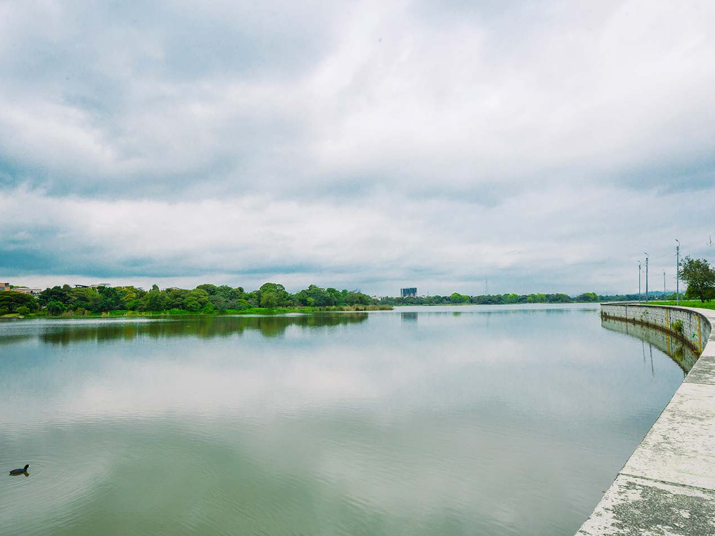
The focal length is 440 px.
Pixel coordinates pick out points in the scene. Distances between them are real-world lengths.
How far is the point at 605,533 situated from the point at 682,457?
177 cm

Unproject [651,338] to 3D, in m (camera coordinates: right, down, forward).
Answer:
(18.01, 4.33, 26.89)

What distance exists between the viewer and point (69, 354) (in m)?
21.5

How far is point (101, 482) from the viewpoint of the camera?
6.80 metres

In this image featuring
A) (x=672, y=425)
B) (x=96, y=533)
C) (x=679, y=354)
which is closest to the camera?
(x=672, y=425)

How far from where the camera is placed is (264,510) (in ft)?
19.2

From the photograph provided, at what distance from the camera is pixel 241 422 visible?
9788 millimetres

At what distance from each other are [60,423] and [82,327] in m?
38.5

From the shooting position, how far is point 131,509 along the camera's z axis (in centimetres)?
594

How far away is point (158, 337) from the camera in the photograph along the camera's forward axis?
30463mm

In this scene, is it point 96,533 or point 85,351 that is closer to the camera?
point 96,533

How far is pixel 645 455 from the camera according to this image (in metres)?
3.64

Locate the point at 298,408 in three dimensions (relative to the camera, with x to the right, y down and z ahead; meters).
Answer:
(-1.44, 3.42, 10.82)

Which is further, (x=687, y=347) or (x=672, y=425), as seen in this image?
(x=687, y=347)

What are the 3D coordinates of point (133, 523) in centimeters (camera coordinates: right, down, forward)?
(-279, 319, 558)

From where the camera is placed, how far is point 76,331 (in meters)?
38.0

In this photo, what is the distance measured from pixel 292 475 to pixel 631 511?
532 cm

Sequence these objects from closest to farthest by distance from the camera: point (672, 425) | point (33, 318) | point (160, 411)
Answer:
point (672, 425) → point (160, 411) → point (33, 318)

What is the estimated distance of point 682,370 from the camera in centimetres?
1464

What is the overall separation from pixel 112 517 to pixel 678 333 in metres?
27.9

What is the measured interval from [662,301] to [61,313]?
9514 cm

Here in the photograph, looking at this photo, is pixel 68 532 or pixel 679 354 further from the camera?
pixel 679 354

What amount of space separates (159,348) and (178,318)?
44.2 meters
